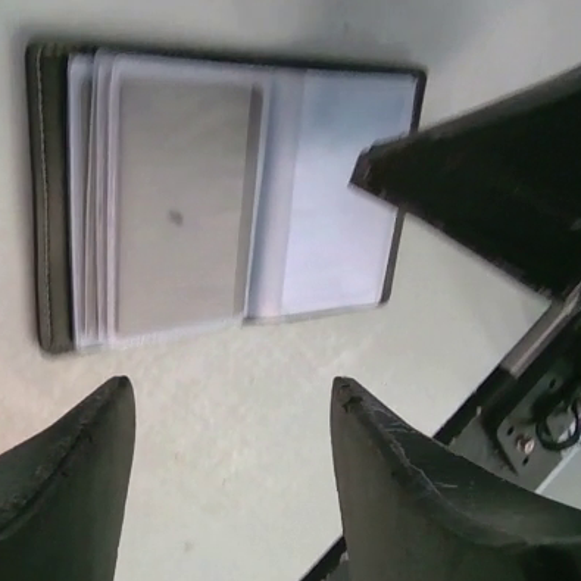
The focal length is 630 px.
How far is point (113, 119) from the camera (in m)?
0.196
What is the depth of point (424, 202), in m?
0.207
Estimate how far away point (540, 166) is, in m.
0.183
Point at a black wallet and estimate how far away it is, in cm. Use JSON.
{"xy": [209, 230], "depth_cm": 22.8}
